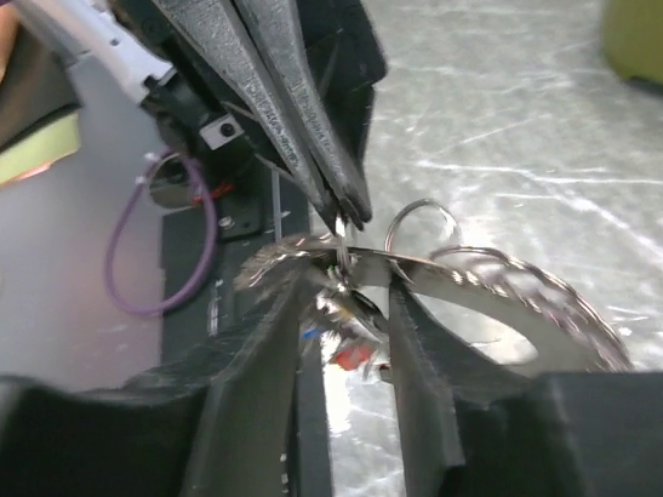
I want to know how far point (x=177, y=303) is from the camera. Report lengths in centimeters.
Around 48.0 centimeters
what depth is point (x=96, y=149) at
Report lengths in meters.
Around 0.607 meters
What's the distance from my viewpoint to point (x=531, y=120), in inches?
Around 19.0 inches
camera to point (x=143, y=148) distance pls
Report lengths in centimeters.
Around 58.8 centimeters
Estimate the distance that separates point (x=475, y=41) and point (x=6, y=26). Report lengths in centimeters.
Around 68.1 centimeters
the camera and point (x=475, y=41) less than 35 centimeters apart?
No
